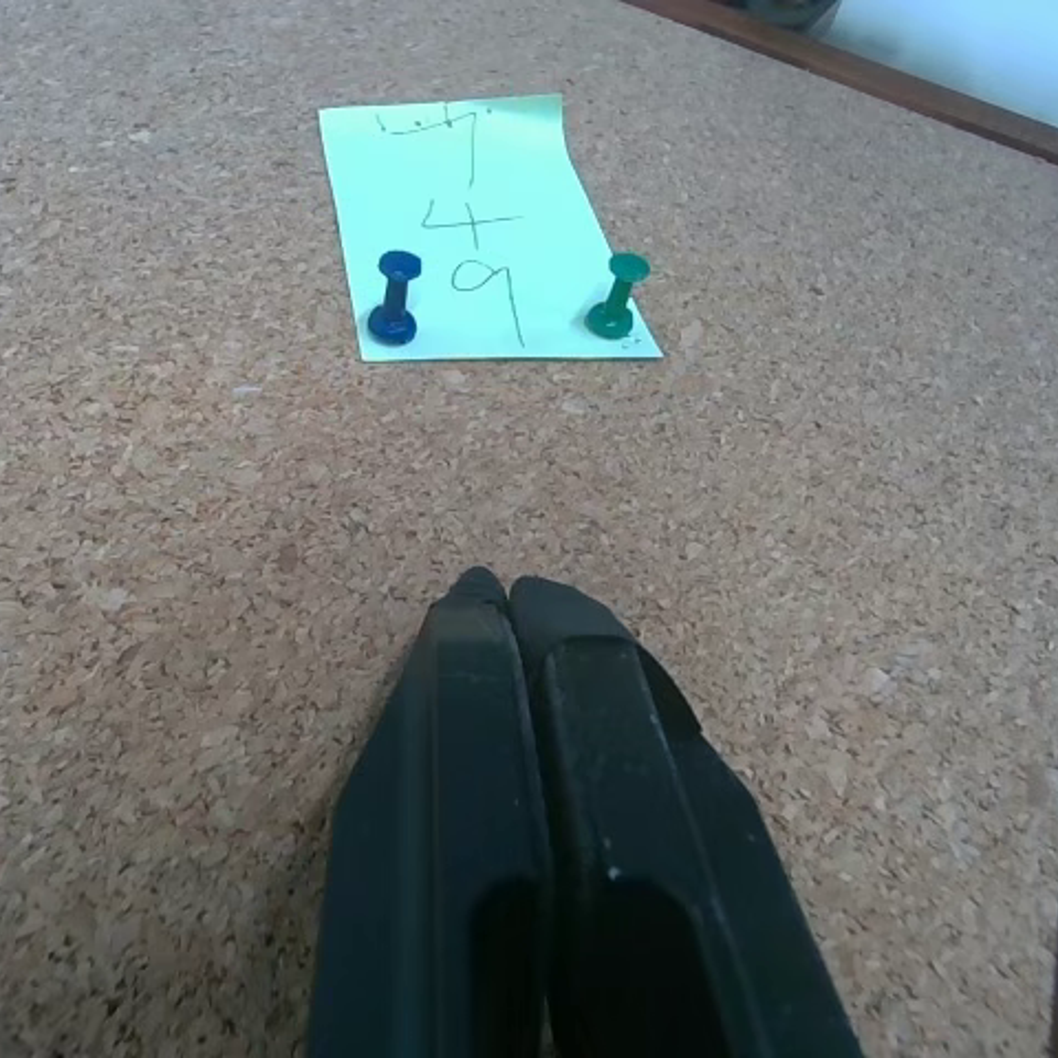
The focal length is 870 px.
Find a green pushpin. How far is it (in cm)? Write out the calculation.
Position in the image: (611, 320)
Edge pixels: (605, 335), (629, 255)
Size in pixels = √((629 − 605)² + (335 − 255)²) = 84 px
True size ≈ 1.4 cm
Distance = focal length × true size ÷ size in pixels = 870 × 1.4 ÷ 84 = 14.5 cm
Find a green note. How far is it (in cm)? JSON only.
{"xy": [466, 186], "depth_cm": 17.3}
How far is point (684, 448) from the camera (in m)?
0.134
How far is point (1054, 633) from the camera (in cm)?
12.2
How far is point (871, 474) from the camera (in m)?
0.137
